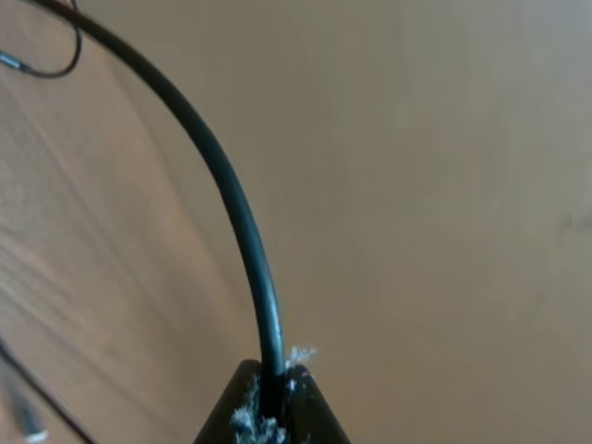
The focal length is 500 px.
Question: Distance of the point at (403, 104) from camera < 100 centimetres?
Answer: yes

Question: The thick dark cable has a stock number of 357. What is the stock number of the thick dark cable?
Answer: Its stock number is 357.

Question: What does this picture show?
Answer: A dark cable held at the bottom edge by a black gripper with pale fluffy bits on it, in front of a plain tan surface and a brown wood-like one.

Question: distance camera the cardboard-coloured wall at pixel (523, 115)
Tell me briefly.
Answer: Depth: 56.6 centimetres.

Question: Between the cardboard-coloured wall at pixel (523, 115) and the point at (403, 104), what's the distance? Tell me briefly.
Answer: Close to 13.5 centimetres.

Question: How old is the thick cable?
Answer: Can't tell from a photo.

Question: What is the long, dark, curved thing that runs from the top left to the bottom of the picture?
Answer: It is a cable.

